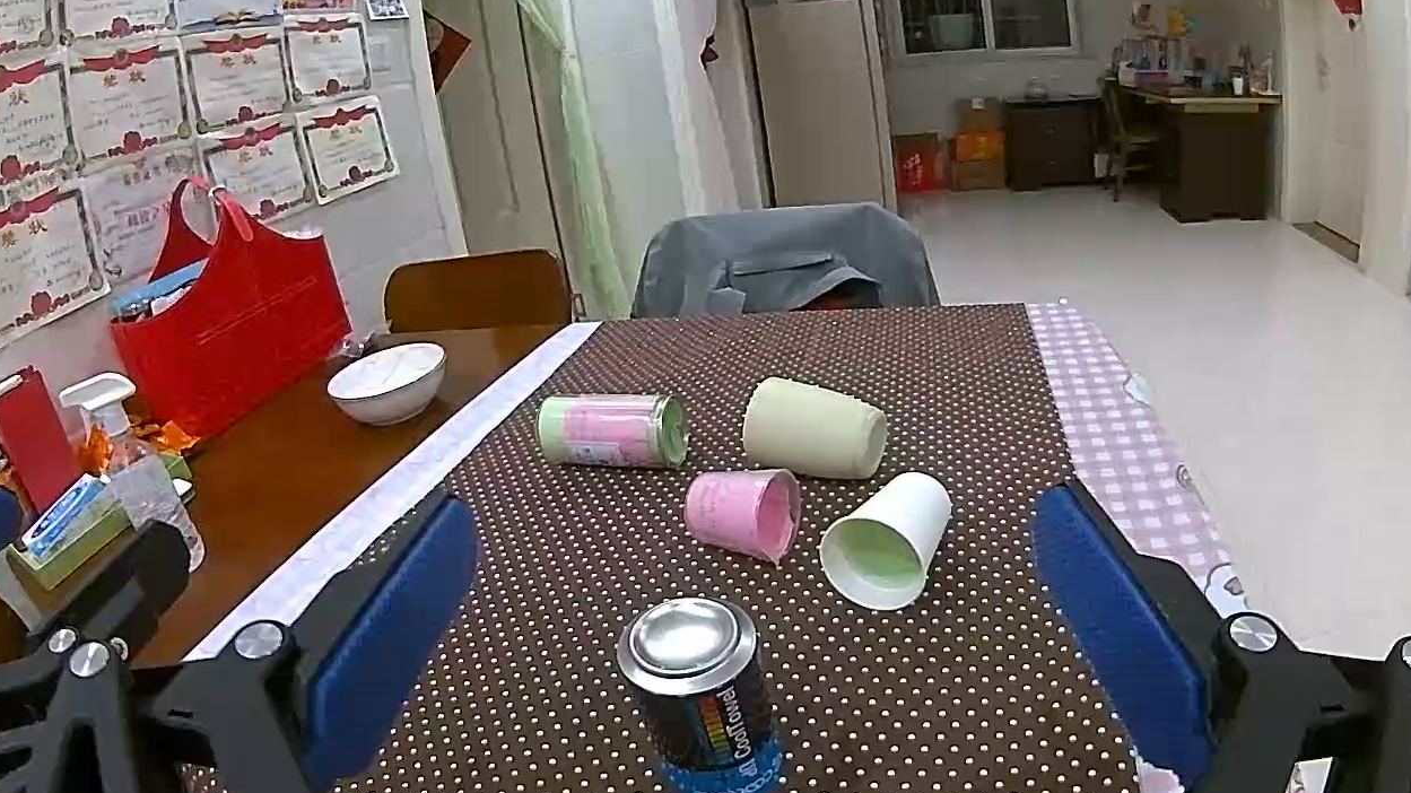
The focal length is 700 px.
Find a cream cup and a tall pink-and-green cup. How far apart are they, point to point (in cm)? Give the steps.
Cream cup: pixel (815, 428), depth ~ 55.5 cm
Tall pink-and-green cup: pixel (611, 433), depth ~ 61.0 cm
Gap across the image ~ 17.7 cm
Depth gap = 61.0 - 55.5 = 5.5 cm
Distance = sqrt(gap across the image**2 + depth gap**2) = sqrt(17.7**2 + 5.5**2) = 18.5 cm
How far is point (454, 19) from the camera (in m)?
2.33
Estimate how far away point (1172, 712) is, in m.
0.06
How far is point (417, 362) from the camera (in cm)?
85.7
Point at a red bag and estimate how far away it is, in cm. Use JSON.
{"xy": [227, 321], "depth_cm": 84.3}
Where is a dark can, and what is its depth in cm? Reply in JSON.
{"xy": [704, 699], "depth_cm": 26.3}
